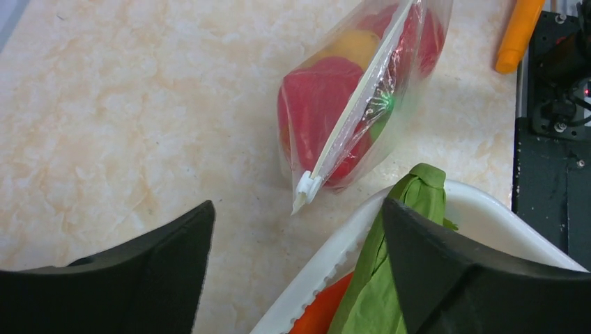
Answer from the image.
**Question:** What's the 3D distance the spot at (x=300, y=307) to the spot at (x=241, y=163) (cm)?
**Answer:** 21.5cm

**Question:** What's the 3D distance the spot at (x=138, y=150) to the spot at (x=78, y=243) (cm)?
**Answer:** 12.7cm

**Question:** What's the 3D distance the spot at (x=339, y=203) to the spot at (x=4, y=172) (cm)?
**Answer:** 41.1cm

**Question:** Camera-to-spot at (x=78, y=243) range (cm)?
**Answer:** 34.7cm

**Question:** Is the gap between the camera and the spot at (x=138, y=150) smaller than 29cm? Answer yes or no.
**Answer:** no

